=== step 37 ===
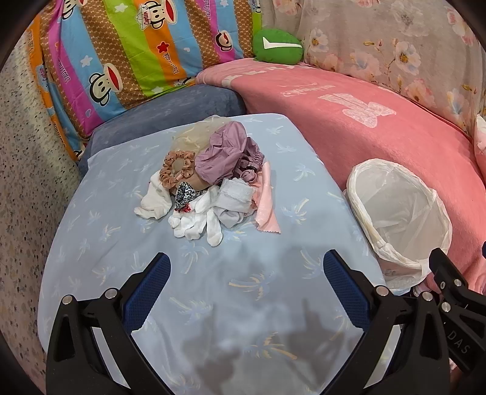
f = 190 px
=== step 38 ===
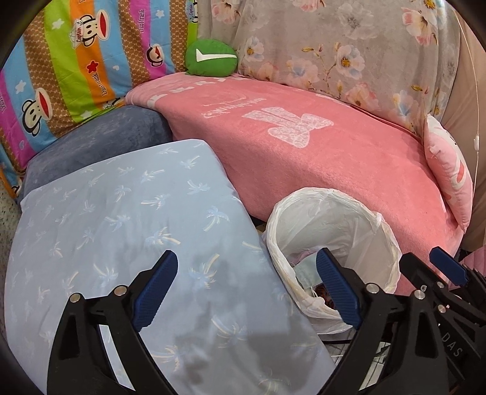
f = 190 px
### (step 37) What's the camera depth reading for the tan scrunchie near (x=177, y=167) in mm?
301 millimeters.

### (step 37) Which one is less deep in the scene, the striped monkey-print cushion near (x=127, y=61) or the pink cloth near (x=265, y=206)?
The pink cloth.

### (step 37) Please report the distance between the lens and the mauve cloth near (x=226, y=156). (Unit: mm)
274 millimeters.

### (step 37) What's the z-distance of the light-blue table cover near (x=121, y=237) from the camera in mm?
270 millimeters.

